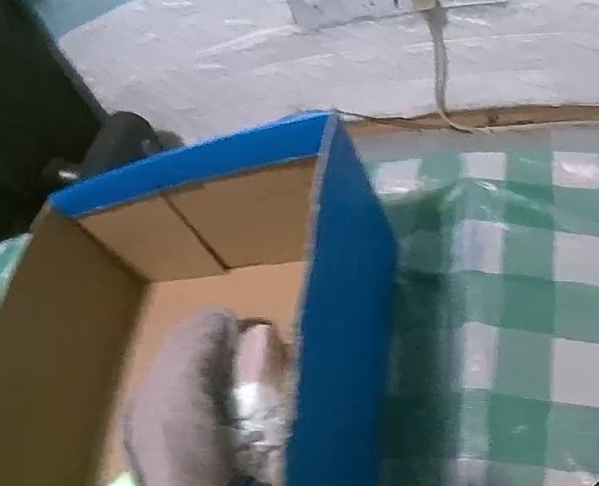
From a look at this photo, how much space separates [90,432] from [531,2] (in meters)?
0.799

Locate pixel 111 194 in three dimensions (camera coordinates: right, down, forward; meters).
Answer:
(-0.126, -0.036, 0.316)

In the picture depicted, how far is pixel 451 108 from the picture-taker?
88.9 cm

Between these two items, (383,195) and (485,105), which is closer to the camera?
(383,195)

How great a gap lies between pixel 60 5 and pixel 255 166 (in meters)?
0.864

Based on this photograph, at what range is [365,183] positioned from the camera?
258mm

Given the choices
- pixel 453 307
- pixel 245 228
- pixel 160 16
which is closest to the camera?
pixel 453 307

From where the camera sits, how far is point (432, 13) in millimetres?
743

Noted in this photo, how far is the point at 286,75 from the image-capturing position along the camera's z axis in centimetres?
91.3

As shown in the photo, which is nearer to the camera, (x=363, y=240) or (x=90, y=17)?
(x=363, y=240)

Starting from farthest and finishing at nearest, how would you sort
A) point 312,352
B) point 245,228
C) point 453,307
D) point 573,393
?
point 245,228, point 453,307, point 573,393, point 312,352

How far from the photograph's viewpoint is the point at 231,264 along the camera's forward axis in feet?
1.174

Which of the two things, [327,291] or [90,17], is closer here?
[327,291]

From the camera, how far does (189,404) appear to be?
218mm

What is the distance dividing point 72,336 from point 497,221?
0.296 m

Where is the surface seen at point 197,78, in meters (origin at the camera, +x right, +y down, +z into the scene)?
(-0.215, -0.332, 0.958)

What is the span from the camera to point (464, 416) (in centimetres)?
21.4

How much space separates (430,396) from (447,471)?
42 millimetres

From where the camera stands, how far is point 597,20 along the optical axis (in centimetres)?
65.0

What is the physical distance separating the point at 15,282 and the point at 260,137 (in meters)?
0.190

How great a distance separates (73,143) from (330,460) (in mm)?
1005

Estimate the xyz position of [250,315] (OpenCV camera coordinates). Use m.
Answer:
(-0.033, 0.047, 0.331)

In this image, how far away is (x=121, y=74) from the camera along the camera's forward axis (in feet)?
3.196
